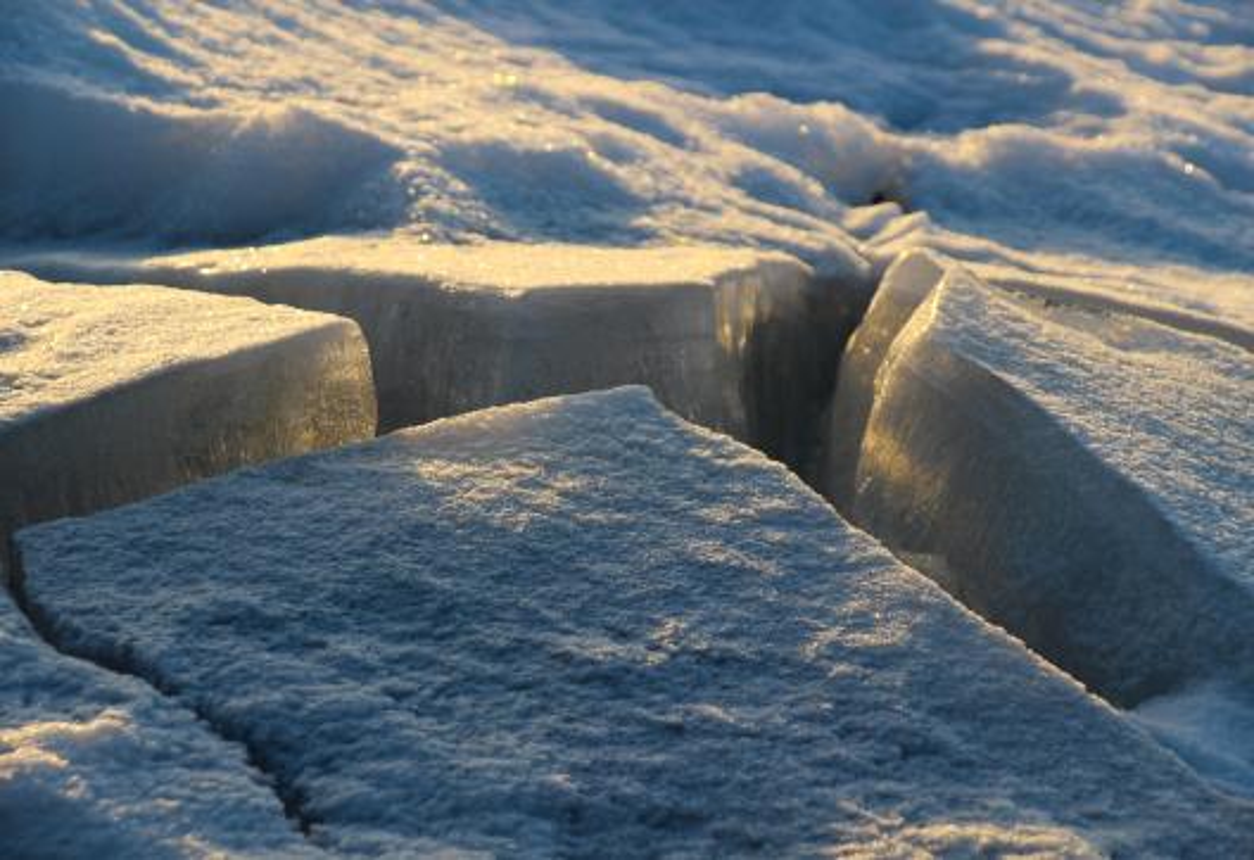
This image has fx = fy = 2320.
the ice chunk at pixel 556,324 range from camera - 3.2 meters
camera depth of the point at 231,683 - 2.3 meters
nearest to cam (the point at 402,338|the point at 364,507) - the point at 364,507
depth at the point at 1240,654 - 2.6 meters
the point at 1240,654–the ice chunk at pixel 556,324 distance - 1.0 meters
